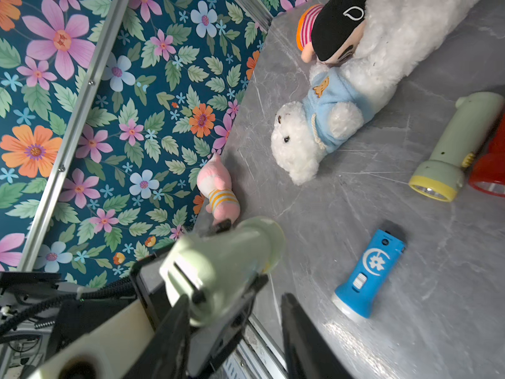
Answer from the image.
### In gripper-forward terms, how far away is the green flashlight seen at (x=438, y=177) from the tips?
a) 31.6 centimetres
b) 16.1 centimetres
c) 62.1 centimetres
b

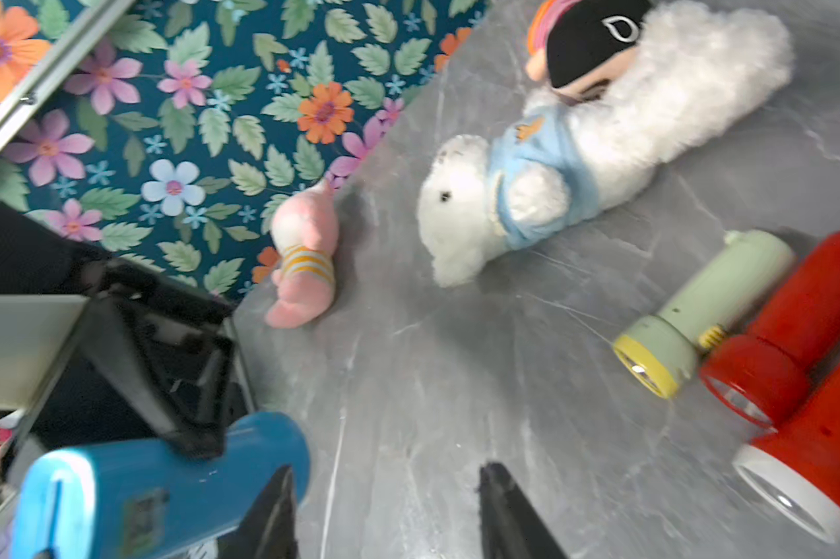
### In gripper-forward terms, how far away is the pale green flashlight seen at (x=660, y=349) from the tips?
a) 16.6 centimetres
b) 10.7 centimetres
a

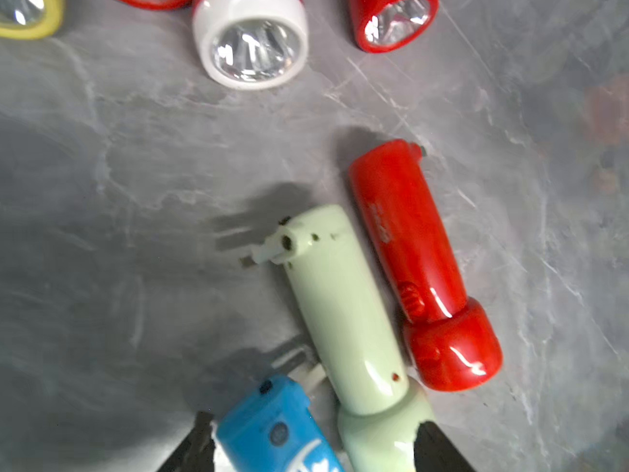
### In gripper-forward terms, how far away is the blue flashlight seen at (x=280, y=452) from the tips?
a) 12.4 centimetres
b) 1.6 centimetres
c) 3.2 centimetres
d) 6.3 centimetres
b

